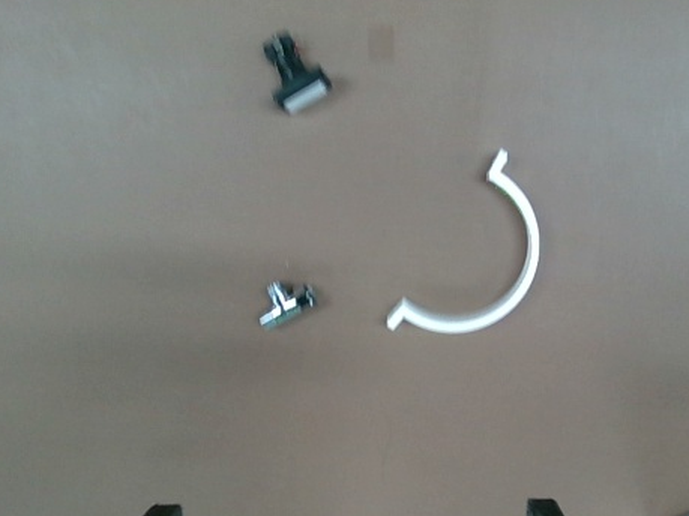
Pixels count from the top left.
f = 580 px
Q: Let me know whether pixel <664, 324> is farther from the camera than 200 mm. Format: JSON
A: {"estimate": true}
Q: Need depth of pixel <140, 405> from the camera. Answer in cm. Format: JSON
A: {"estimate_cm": 62.8}
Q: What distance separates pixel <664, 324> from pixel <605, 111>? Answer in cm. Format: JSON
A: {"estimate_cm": 21.3}
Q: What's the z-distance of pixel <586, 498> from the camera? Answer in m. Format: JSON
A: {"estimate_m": 0.576}
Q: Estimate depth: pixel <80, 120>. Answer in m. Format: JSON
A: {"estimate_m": 0.589}
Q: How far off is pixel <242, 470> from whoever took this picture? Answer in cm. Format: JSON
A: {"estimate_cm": 62.4}
